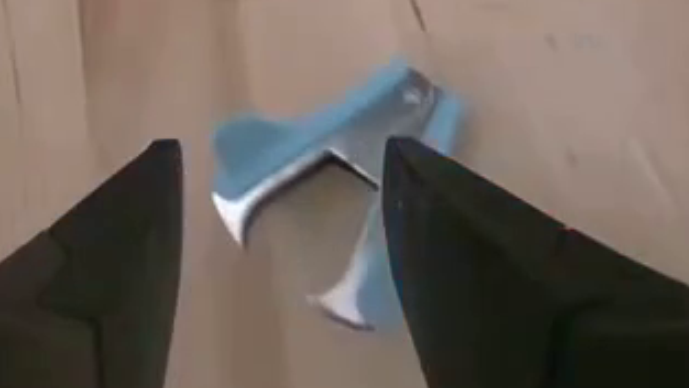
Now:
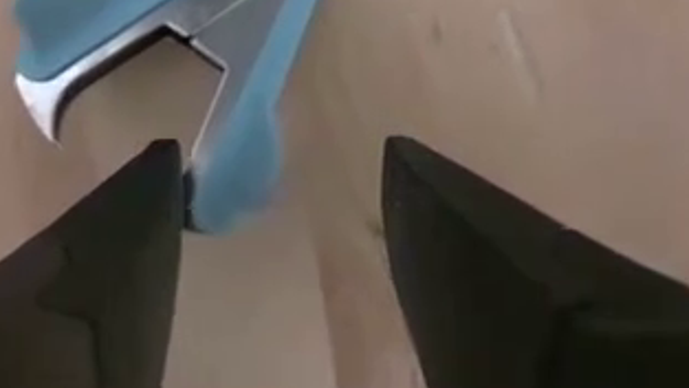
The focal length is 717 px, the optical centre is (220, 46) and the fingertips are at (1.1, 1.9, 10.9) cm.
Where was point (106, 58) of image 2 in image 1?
[284, 179]
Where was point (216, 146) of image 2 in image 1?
[373, 253]
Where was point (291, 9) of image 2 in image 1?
[432, 135]
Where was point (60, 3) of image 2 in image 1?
[246, 138]
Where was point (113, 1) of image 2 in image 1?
[288, 135]
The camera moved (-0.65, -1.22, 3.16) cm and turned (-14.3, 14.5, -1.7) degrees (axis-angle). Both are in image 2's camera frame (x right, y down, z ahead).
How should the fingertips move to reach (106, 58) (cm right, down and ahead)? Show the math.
Match in image 1: (284, 179)
Lens distortion: small
With the camera's turn undone = (284, 179) rotated by (14.3, -14.5, 1.7) degrees = (99, -3)
Disparity in y = -3 - 58 = -61 px
Pixels from centre = -3 - 46 = -49 px
Depth = (focal length * move down - pixels from centre * move ahead) / disparity = (717 * (-1.22) - (-49) * 3.16) / (-61) = (-874.74 - (-154.84)) / (-61) = -719.9 / (-61) = 11.8 cm
Right of the camera = (x - centre x) * depth / focal length = (106 - 220) * 11.8 / 717 = -1.9 cm
Down from the camera = (y - centre y) * depth / focal length = (58 - 46) * 11.8 / 717 = 0.2 cm
Offset = (right, down, depth) - fingertips = (-1.9, 0.2, 11.8) - (1.1, 1.9, 10.9) = (-3.0, -1.7, 0.9) cm
Between the fingers? maybe
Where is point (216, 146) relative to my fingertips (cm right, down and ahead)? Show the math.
Match in image 1: (373, 253)
Lens distortion: small
With the camera's turn undone = (373, 253) rotated by (14.3, -14.5, 1.7) degrees = (183, 67)
Disparity in y = 67 - 146 = -79 px
Pixels from centre = 67 - 46 = 21 px
Depth = (focal length * move down - pixels from centre * move ahead) / disparity = (717 * (-1.22) - 21 * 3.16) / (-79) = (-874.74 - 66.36) / (-79) = -941.1 / (-79) = 11.9 cm
Right of the camera = (x - centre x) * depth / focal length = (216 - 220) * 11.9 / 717 = -0.1 cm
Down from the camera = (y - centre y) * depth / focal length = (146 - 46) * 11.9 / 717 = 1.7 cm
Offset = (right, down, depth) - fingertips = (-0.1, 1.7, 11.9) - (1.1, 1.9, 10.9) = (-1.2, -0.2, 1.0) cm
Between the fingers? maybe
